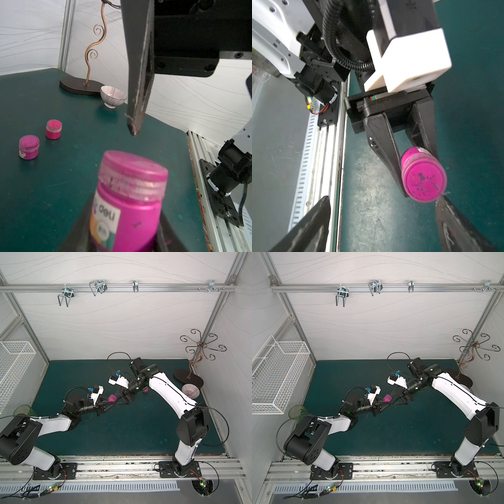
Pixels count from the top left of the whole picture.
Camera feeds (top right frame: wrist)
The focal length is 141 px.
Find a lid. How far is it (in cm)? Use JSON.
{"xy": [423, 181], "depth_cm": 10.8}
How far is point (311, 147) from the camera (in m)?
0.442
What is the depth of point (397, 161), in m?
0.137
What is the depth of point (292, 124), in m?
0.514
